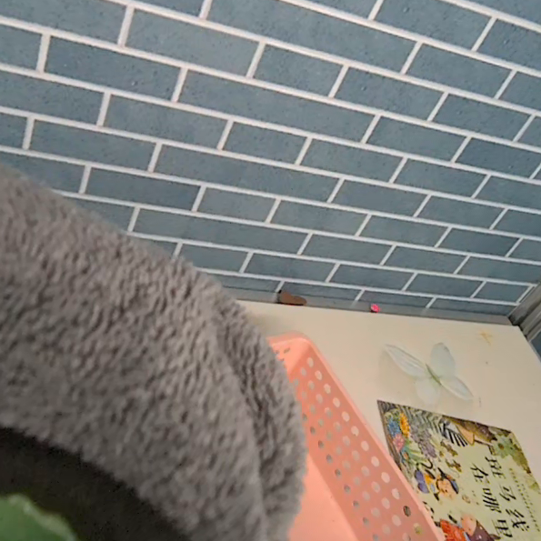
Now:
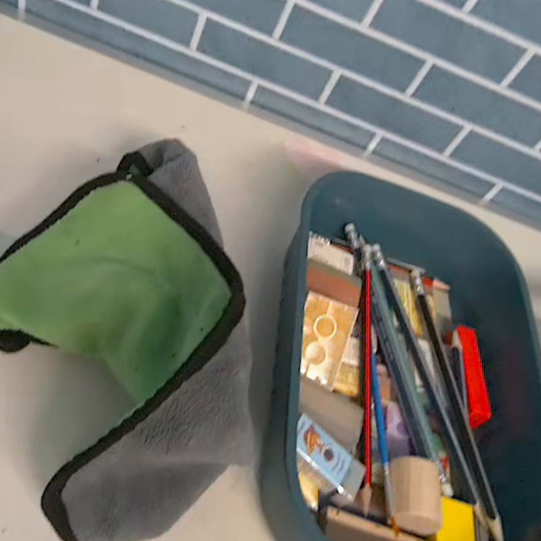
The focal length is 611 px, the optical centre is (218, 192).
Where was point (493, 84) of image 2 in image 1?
[72, 194]
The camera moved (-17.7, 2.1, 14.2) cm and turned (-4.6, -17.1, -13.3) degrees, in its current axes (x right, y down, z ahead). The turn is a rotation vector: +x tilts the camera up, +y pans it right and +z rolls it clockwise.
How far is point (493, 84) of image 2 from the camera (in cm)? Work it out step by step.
Match in image 1: (72, 194)
Lens distortion: small, but non-square pixels can throw off triangulation
Depth ~ 49.9 cm
